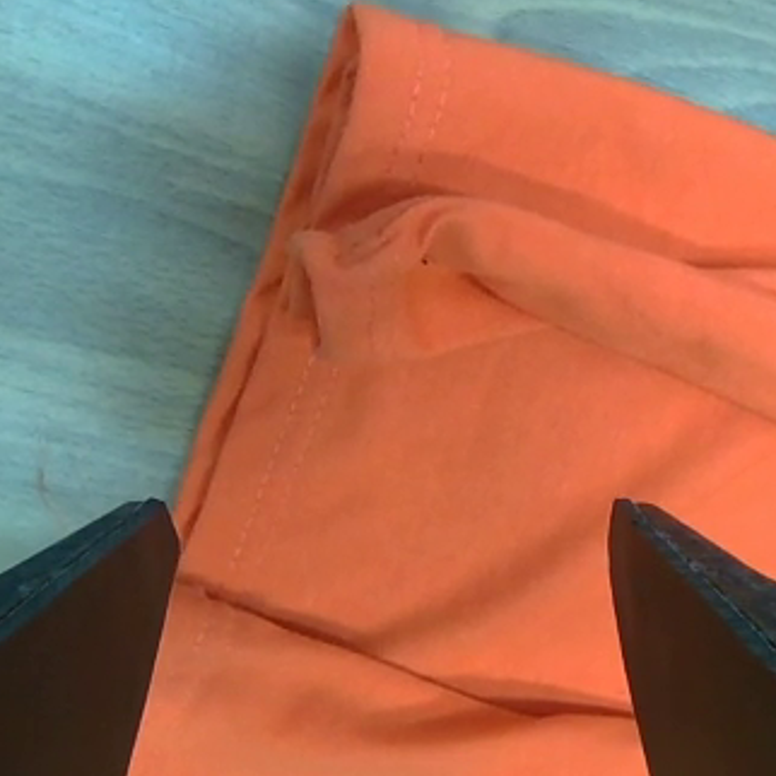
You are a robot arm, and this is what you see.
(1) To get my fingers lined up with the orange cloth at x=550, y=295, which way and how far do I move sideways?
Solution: Right: 1.3 inches
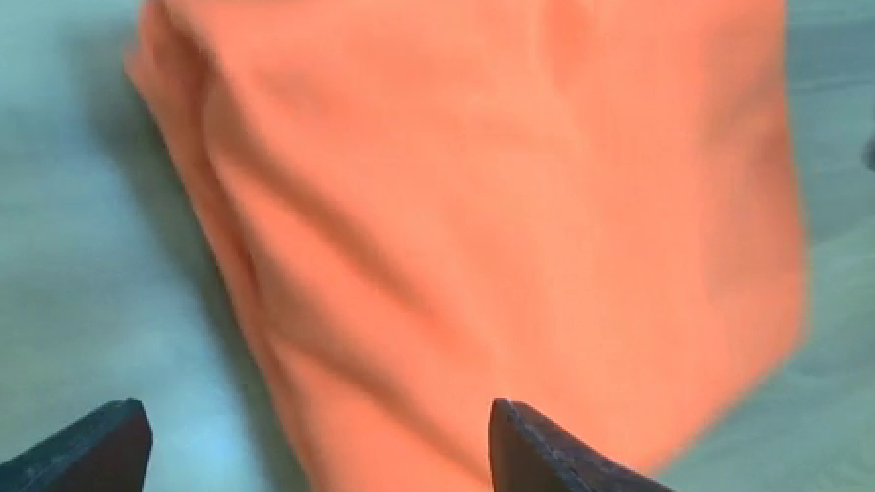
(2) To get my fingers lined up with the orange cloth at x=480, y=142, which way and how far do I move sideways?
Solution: Right: 1.7 inches
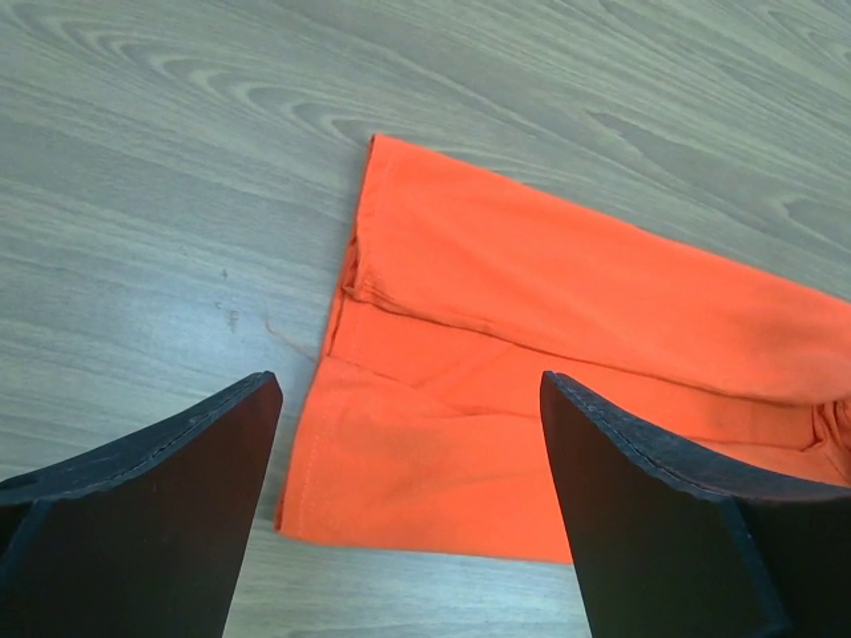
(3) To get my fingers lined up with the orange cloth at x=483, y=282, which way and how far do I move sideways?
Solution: Right: 1.6 inches
